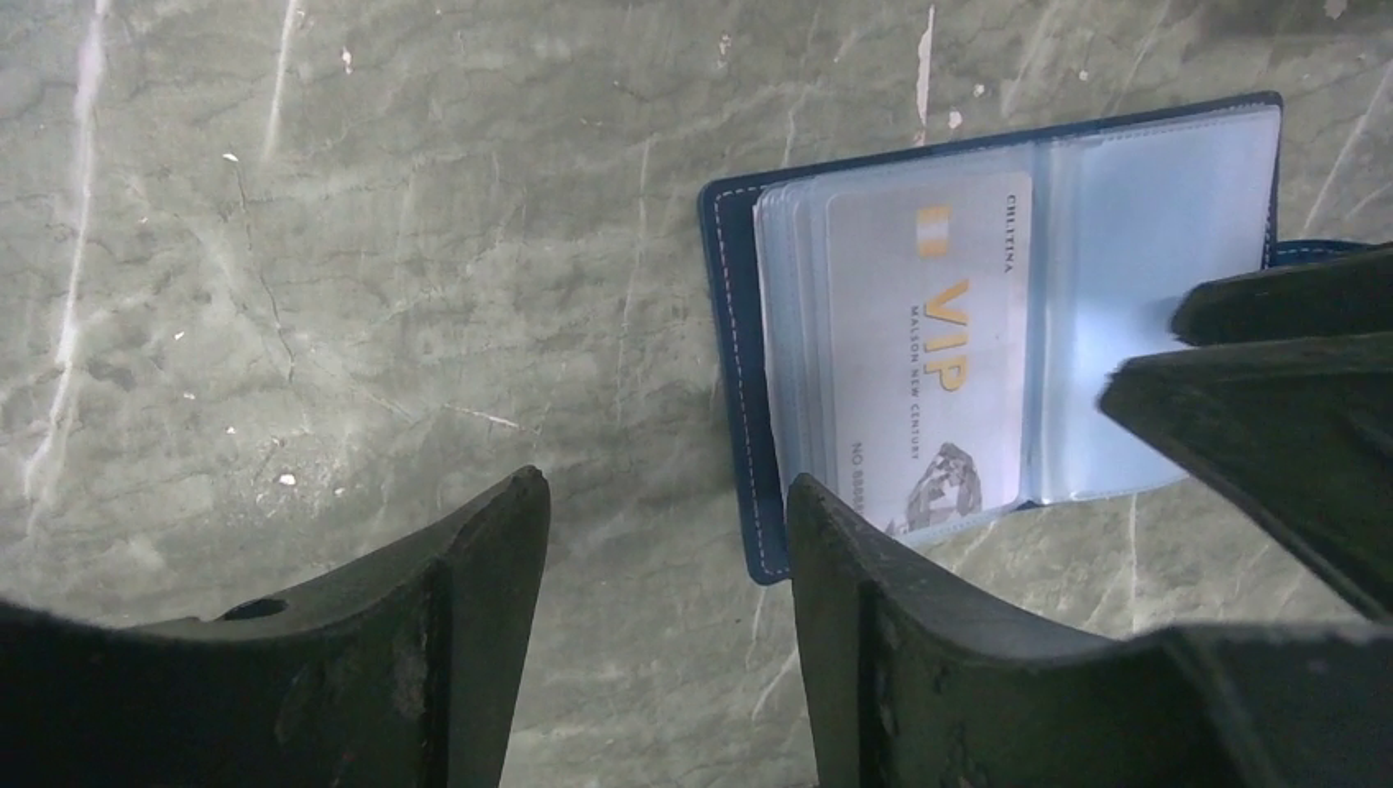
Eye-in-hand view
How big is the pale VIP credit card along its longest side?
a) 133 mm
b) 203 mm
c) 86 mm
Answer: c
What's the spatial distance between the pale VIP credit card at column 930, row 238 and the card holder at column 1153, row 212?
a) 61 mm
b) 34 mm
Answer: a
